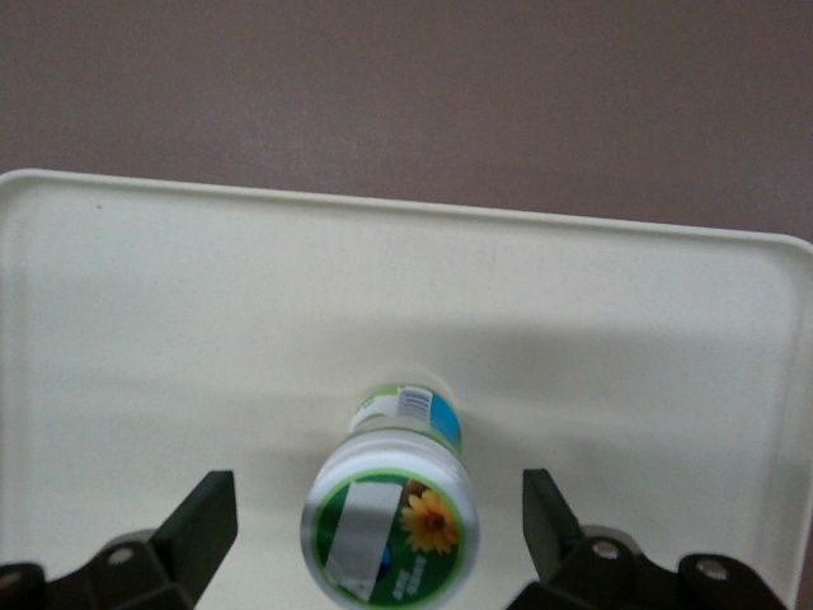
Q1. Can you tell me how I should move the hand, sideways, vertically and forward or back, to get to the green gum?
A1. right by 0.4 cm, down by 0.1 cm, back by 2.3 cm

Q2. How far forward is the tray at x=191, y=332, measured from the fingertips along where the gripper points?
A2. approximately 8.0 cm

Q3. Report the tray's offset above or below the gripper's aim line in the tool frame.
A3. up by 3.1 cm

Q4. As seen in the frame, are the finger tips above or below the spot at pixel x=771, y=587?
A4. above

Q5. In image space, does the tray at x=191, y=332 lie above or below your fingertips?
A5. above

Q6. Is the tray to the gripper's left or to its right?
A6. left

